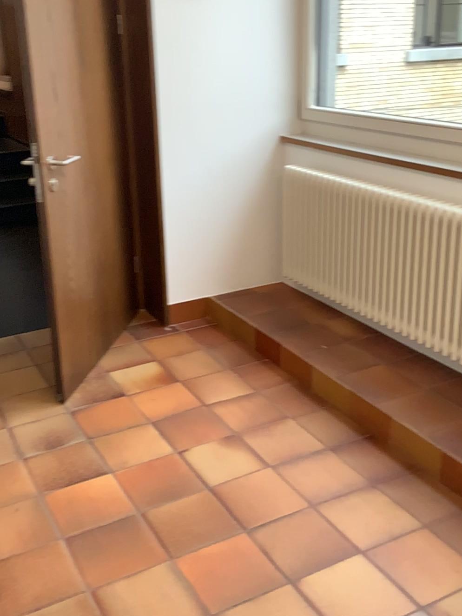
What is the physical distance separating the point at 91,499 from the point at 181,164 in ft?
5.87

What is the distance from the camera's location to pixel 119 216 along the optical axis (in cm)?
382

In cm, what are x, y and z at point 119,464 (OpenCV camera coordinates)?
(-40, 56, 269)

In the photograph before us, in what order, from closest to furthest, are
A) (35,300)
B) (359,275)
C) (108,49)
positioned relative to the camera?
1. (359,275)
2. (108,49)
3. (35,300)

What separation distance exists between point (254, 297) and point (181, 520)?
5.70 feet

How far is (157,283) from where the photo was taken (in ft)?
12.5

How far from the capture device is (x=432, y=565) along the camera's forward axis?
2176 millimetres

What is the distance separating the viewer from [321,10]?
147 inches

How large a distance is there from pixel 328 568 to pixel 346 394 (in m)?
0.89

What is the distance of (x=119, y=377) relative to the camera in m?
3.34

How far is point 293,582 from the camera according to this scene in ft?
6.95

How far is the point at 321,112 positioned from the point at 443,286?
50.3 inches

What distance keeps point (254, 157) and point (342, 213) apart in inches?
28.6

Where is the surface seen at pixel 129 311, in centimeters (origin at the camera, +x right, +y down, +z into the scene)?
(-54, 2, 394)

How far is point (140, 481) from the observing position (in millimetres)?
2585

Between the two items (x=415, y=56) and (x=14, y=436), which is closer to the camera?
(x=14, y=436)

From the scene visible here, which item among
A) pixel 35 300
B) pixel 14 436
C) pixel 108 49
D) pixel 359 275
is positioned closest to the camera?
pixel 14 436

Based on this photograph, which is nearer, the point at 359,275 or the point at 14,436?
the point at 14,436

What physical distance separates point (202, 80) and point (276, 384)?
4.97 ft

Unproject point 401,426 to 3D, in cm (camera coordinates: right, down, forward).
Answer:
(61, 42, 269)

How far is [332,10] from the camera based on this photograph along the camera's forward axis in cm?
377

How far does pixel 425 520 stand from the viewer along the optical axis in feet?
7.78

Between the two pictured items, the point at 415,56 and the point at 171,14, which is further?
the point at 415,56
